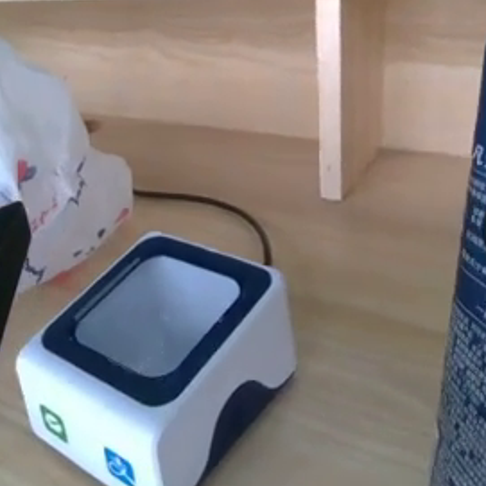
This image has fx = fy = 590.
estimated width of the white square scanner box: 4.8 inches
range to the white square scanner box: 9.8 inches
